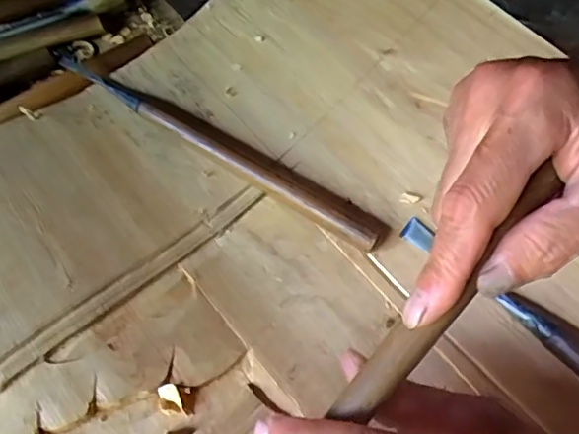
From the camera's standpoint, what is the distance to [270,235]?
0.329 meters

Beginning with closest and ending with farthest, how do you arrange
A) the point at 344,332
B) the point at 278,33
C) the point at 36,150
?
the point at 344,332, the point at 36,150, the point at 278,33

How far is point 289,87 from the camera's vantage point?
37.2cm

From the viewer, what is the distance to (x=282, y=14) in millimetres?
392

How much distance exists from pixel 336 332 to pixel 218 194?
10.9 cm

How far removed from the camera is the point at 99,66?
41.6 cm

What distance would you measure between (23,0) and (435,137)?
349mm

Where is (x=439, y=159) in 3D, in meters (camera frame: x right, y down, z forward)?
(0.090, -0.035, 0.339)

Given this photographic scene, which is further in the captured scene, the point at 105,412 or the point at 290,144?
the point at 290,144

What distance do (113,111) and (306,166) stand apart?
131 mm

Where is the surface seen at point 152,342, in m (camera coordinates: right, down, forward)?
(-0.069, 0.063, 0.283)

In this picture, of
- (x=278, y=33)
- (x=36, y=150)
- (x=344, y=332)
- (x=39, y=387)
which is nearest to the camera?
(x=39, y=387)

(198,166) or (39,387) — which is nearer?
(39,387)

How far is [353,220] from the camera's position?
31.4 cm

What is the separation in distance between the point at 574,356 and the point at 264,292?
0.530 ft

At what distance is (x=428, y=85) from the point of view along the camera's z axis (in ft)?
1.165

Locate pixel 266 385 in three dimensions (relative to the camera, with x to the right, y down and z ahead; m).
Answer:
(-0.011, 0.085, 0.283)

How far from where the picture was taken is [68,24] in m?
0.442

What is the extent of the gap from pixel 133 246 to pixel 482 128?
19.4 cm

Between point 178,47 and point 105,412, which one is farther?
point 178,47

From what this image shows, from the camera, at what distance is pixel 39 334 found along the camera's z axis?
274mm

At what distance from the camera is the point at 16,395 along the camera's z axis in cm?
25.9

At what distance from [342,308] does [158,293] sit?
0.100 metres
